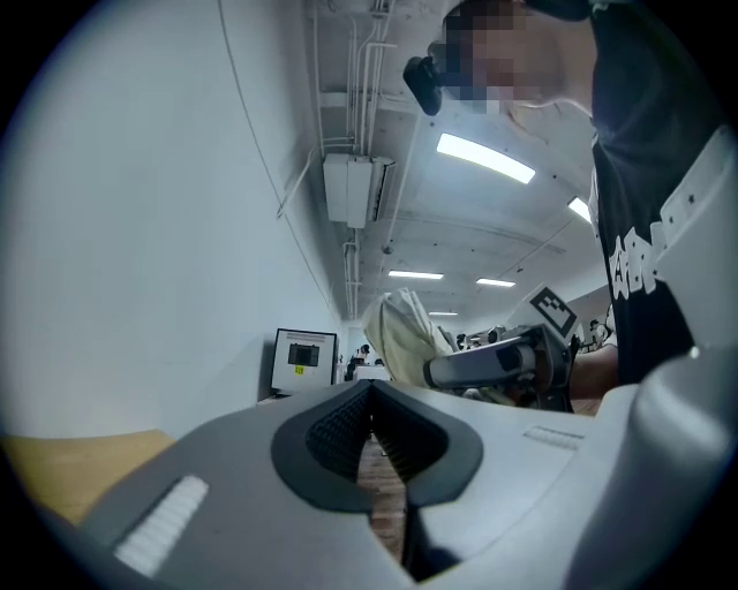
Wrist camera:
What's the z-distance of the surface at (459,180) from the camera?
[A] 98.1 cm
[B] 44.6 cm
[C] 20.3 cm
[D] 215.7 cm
D
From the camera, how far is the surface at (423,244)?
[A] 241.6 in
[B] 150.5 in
B
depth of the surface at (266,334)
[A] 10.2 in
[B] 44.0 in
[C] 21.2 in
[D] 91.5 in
B
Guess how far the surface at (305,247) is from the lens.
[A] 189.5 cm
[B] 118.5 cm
A
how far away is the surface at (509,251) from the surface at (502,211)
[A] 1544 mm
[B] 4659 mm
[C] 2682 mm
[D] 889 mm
A
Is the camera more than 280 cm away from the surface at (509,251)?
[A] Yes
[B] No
A
